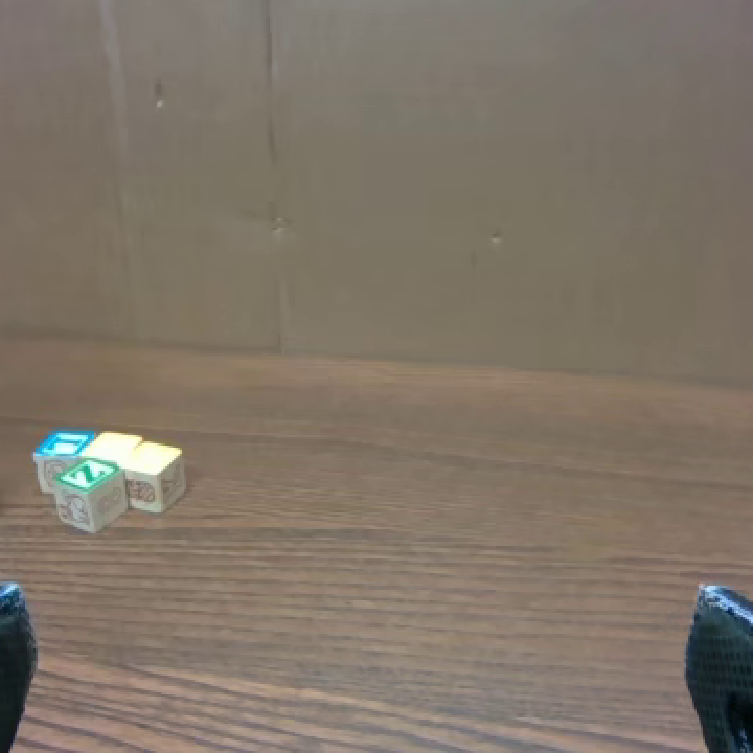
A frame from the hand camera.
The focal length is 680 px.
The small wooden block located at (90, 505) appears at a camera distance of 16 in.
